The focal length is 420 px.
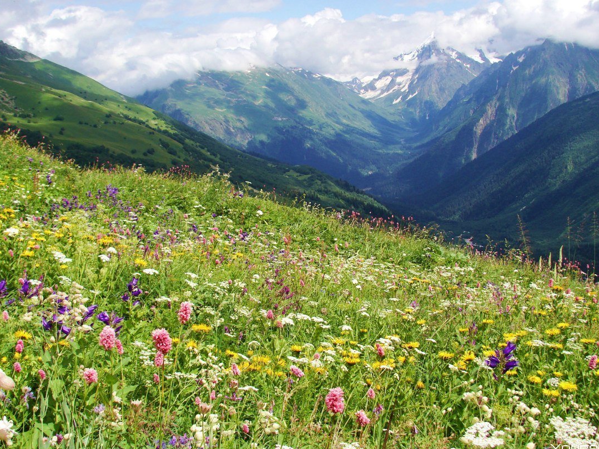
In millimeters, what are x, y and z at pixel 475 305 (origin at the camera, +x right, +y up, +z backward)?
(2615, -1209, -6341)

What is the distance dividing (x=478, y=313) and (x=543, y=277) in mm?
6902

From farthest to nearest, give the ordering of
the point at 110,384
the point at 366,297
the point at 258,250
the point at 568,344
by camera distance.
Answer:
1. the point at 258,250
2. the point at 366,297
3. the point at 568,344
4. the point at 110,384

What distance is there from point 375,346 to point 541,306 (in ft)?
12.9

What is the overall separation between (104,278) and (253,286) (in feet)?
6.67

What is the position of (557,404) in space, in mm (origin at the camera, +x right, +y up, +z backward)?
(2270, -1586, -3768)

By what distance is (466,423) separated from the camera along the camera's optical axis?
3544 millimetres

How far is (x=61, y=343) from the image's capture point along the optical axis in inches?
112

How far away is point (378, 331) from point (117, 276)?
328 cm

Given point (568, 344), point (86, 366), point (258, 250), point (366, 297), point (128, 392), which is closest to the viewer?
point (86, 366)

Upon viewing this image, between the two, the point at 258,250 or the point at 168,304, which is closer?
the point at 168,304

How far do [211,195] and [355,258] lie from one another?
5871mm

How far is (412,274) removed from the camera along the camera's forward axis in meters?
10.4

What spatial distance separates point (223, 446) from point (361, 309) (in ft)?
11.6

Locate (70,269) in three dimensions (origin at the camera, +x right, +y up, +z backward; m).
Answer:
(-2.68, -0.53, -4.83)

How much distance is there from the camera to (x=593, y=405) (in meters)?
3.75

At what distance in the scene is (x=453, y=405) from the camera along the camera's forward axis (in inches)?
147

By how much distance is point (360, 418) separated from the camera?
2.69 meters

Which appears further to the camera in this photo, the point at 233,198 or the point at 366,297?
the point at 233,198

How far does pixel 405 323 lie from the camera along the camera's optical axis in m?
5.45

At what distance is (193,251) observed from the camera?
7149mm

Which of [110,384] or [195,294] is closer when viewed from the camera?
[110,384]

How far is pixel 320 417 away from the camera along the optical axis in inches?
129
